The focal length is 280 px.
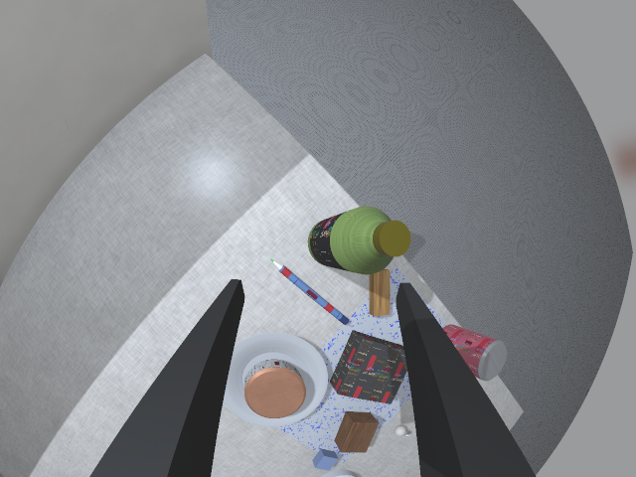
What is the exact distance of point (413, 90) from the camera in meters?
1.509

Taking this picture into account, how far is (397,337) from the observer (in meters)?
0.420

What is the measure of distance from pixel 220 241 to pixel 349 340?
0.768 feet

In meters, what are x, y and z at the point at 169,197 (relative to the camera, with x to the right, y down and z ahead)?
(-0.205, -0.057, 0.344)

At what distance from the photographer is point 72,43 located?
149mm

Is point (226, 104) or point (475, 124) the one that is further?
point (475, 124)

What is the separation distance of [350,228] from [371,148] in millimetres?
1277

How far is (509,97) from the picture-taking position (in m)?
1.777

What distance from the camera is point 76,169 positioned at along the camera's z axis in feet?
0.998

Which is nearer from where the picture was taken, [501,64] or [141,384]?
[141,384]

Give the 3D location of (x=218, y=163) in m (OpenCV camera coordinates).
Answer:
(-0.140, -0.105, 0.362)

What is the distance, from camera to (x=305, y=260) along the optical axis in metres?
0.388

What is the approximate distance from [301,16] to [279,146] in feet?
5.195

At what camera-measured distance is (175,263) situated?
344 mm

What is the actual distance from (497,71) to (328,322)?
2.615m

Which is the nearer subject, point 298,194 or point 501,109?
point 298,194

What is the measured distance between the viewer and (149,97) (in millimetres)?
336
